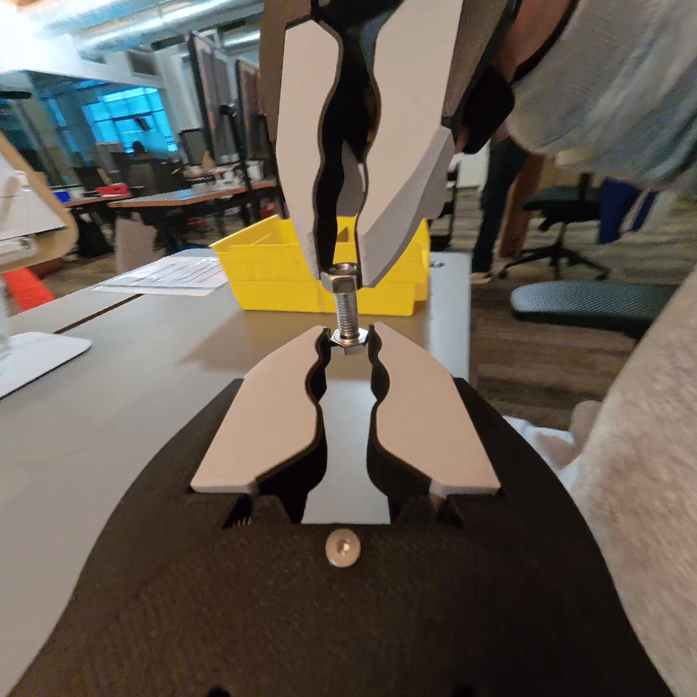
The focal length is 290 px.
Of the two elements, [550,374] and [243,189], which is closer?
[550,374]

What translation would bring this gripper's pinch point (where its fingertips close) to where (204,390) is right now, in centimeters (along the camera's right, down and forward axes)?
(-15.0, 5.3, 16.4)

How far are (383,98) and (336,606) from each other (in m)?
0.134

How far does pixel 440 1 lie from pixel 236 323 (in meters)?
0.399

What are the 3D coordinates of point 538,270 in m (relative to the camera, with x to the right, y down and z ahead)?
(1.501, -0.612, 2.310)

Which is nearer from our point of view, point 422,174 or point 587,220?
point 422,174

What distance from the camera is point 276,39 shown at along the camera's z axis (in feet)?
0.377

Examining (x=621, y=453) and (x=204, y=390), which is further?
(x=204, y=390)

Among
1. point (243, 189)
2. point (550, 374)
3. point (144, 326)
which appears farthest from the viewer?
point (243, 189)

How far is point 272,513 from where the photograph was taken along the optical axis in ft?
0.190

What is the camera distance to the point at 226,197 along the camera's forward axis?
2.454 m

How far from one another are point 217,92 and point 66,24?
6.476 m

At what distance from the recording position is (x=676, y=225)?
2.905 metres

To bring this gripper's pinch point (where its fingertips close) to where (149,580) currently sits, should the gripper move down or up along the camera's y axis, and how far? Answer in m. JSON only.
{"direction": "down", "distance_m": 0.046}

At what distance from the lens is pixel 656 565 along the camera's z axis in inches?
5.22

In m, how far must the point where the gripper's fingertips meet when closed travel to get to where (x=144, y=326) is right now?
0.431

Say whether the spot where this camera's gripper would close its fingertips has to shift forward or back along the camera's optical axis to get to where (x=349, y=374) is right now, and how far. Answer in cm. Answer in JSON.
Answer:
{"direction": "forward", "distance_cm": 16.8}

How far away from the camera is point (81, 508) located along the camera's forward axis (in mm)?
208

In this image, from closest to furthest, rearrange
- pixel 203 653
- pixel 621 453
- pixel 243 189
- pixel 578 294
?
pixel 203 653
pixel 621 453
pixel 578 294
pixel 243 189

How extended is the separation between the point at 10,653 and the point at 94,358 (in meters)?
0.314

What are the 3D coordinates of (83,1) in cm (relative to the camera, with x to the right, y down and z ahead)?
(-367.0, -480.5, 404.7)

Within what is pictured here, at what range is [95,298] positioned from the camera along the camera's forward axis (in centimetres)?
56.1

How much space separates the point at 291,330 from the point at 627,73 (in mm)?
356

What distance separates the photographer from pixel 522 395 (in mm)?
1260

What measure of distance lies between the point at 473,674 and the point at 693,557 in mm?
171

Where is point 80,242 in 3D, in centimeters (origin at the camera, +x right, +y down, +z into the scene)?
(-343.1, -135.7, 373.7)

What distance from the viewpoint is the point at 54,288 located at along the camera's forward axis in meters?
2.881
